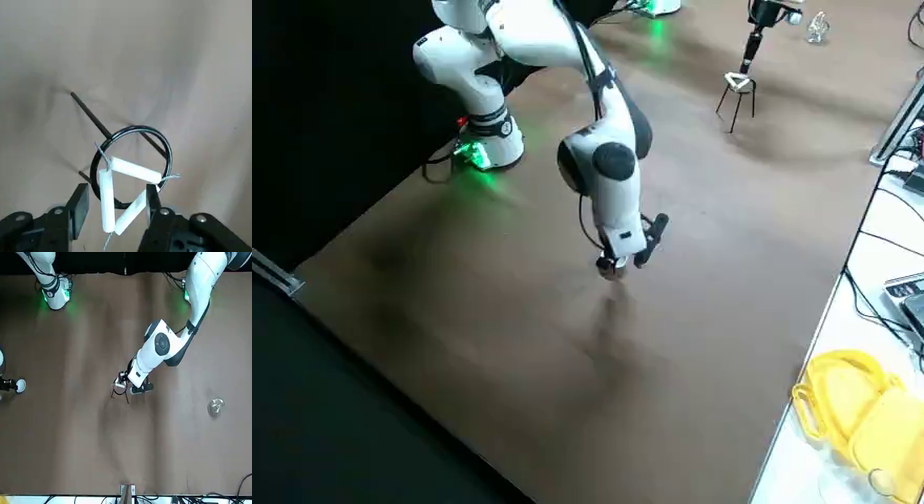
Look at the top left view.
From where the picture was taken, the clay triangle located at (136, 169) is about 17 cm away.
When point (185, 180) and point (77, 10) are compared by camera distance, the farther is point (185, 180).
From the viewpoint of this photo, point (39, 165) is 28 cm away.
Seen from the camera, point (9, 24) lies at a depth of 22 cm.
